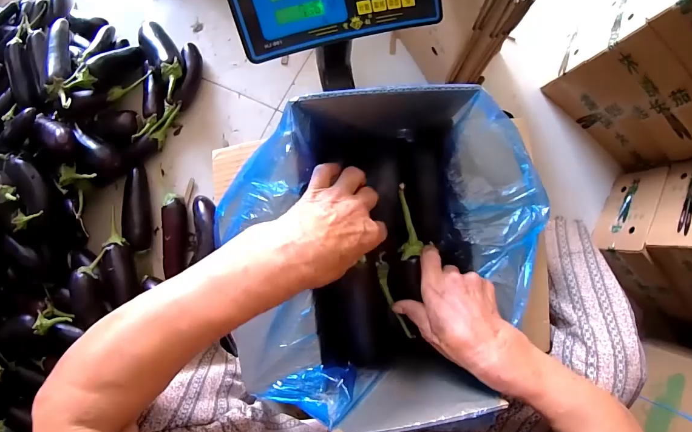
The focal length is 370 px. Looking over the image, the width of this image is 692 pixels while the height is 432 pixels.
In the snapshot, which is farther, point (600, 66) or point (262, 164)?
point (600, 66)

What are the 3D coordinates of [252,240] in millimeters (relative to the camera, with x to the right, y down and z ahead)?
(-68, 18, 266)

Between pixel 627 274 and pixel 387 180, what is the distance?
0.64m

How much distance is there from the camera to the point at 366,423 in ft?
0.99

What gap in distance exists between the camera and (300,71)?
2.300ft

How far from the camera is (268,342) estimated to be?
15.31 inches

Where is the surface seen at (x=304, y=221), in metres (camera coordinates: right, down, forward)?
(-0.032, 0.004, 0.286)

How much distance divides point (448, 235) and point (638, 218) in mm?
524

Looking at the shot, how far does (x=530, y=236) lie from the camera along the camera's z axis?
15.27 inches

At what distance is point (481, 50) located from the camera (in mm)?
475

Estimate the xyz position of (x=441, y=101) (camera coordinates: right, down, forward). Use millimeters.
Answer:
(113, -137, 420)

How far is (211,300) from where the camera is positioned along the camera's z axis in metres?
0.23

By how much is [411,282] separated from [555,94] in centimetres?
61.1

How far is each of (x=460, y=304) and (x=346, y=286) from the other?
12.9 cm

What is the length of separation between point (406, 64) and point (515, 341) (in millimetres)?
606

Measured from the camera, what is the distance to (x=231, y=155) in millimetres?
396

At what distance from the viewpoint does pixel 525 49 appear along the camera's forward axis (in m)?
0.74

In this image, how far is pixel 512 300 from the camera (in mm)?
370

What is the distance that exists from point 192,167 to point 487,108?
548mm
